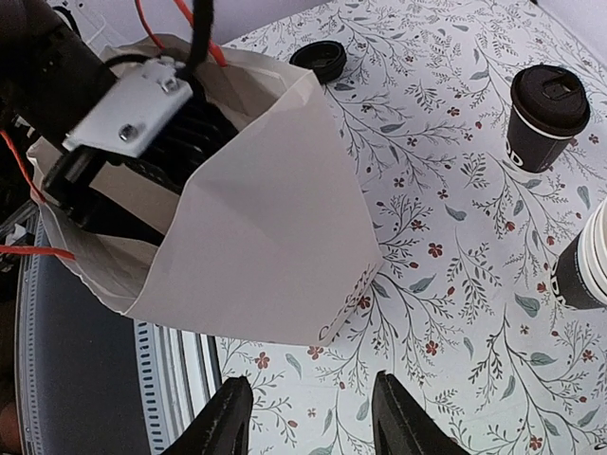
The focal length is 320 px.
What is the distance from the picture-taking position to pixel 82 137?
116mm

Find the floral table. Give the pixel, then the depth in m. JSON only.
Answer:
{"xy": [455, 314], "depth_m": 0.300}

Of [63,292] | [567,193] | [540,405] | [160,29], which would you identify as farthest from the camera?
[160,29]

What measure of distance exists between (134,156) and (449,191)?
0.338 meters

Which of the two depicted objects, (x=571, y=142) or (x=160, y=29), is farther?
(x=160, y=29)

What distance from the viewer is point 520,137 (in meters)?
0.279

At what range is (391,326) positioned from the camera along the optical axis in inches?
12.45

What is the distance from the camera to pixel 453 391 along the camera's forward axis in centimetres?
27.0

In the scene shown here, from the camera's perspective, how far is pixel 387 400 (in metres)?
0.081

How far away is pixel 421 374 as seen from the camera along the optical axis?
0.287 m

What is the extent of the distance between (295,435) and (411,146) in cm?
36.8

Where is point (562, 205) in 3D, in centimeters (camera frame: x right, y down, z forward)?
(30.5, -2.4, 29.8)

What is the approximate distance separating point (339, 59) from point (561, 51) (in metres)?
0.388

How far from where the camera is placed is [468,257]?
31.6cm

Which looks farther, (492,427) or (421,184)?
(421,184)

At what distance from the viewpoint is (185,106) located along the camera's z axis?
0.371ft

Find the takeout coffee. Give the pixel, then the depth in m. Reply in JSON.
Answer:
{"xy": [549, 114], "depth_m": 0.225}

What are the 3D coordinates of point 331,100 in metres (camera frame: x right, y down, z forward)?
(0.040, -0.185, 0.454)

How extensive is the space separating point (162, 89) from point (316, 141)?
0.236ft
